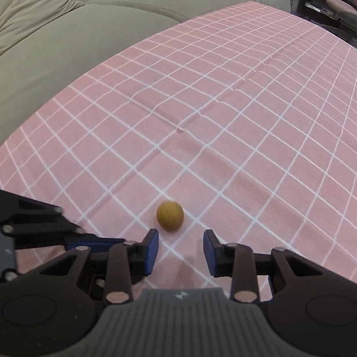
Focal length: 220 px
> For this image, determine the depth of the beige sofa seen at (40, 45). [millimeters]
424
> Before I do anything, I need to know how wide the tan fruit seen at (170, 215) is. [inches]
1
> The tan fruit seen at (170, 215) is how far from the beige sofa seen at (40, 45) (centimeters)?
62
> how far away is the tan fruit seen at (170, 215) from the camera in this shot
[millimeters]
195
